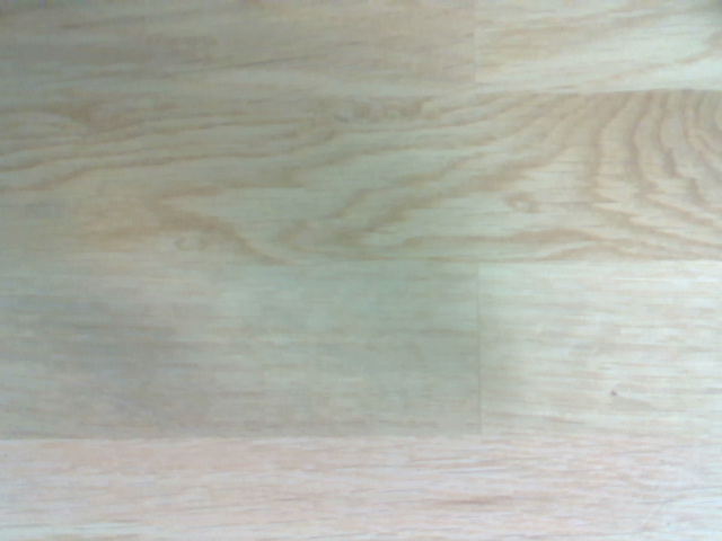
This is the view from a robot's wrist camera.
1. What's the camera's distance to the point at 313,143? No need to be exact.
about 0.20 meters
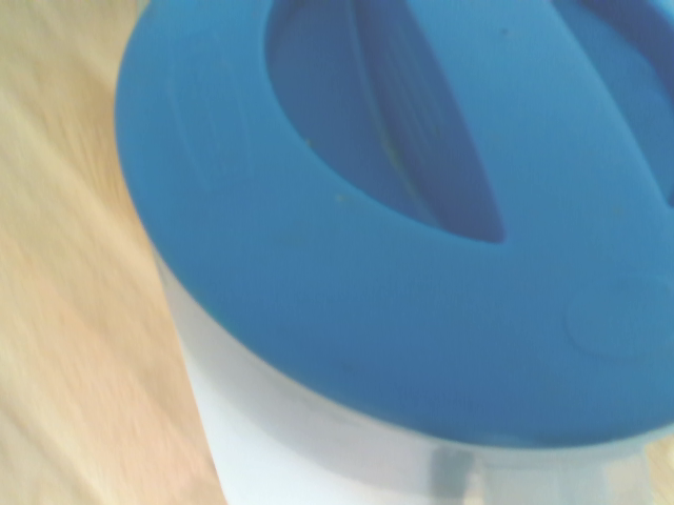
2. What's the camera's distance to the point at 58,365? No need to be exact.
about 0.36 meters
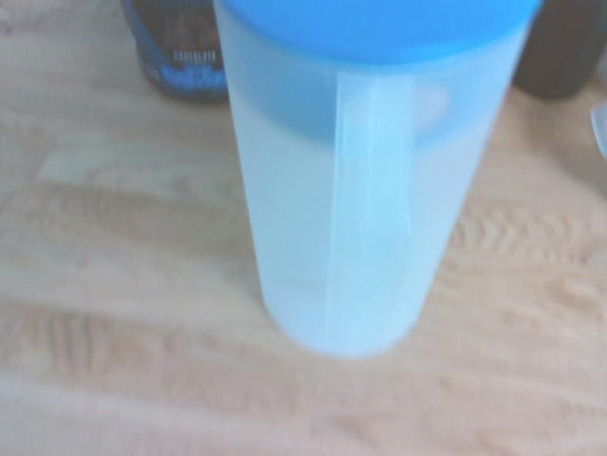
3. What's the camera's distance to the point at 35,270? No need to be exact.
about 0.40 meters
